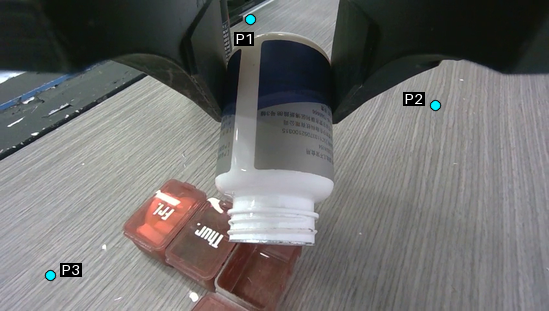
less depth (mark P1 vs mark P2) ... mark P2
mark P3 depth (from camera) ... 147 millimetres
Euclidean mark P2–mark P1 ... 284 millimetres
